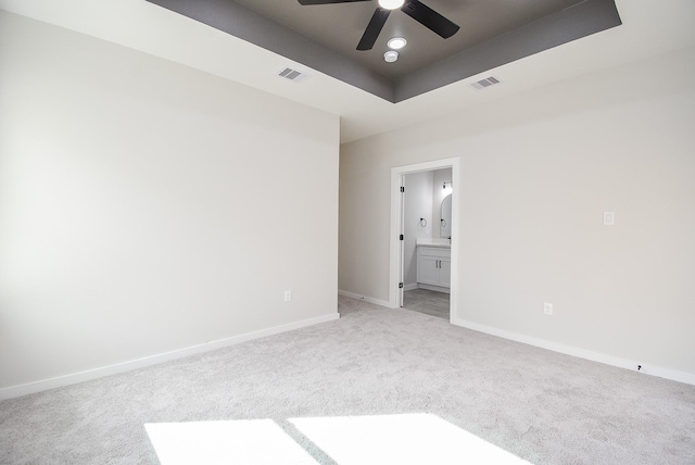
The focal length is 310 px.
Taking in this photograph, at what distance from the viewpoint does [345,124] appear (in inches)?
175

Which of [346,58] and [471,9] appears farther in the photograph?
[346,58]

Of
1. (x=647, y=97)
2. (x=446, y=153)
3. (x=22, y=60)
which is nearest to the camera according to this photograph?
(x=22, y=60)

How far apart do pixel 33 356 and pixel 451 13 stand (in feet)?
13.6

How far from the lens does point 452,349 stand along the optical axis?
10.2 ft

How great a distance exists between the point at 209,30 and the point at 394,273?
3.61 metres

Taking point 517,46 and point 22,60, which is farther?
point 517,46

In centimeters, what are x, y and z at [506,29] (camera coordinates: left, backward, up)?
(-140, -275, 179)

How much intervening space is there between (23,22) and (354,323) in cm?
396

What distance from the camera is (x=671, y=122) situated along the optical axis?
2535 mm

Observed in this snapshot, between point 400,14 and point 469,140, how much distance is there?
1.76m

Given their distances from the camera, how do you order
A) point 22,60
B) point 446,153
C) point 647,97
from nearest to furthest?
point 22,60 < point 647,97 < point 446,153

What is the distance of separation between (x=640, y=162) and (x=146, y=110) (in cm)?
428

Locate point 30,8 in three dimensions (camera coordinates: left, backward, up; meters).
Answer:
(2.17, -2.14, 1.54)

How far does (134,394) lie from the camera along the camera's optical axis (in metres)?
2.22

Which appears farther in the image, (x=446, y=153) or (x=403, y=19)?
(x=446, y=153)

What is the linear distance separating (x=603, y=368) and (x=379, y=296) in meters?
2.80

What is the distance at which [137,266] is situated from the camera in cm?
265

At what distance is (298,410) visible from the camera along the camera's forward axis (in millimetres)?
2053

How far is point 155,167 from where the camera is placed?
273 centimetres

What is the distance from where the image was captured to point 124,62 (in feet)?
8.47

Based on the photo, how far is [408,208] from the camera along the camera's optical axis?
19.5 ft

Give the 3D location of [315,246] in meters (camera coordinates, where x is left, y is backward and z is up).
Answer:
(0.40, -3.93, -0.17)
